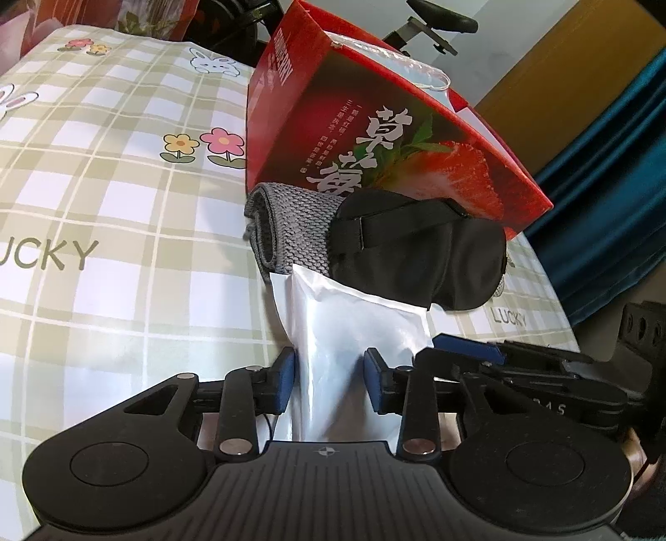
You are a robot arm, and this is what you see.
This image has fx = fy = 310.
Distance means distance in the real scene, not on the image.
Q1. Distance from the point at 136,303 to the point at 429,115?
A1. About 8.2 inches.

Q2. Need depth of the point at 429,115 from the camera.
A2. About 7.0 inches.

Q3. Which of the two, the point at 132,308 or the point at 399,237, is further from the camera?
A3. The point at 399,237.

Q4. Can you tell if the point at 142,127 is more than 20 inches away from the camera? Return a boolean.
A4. False

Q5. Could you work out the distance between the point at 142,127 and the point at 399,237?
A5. About 8.9 inches.

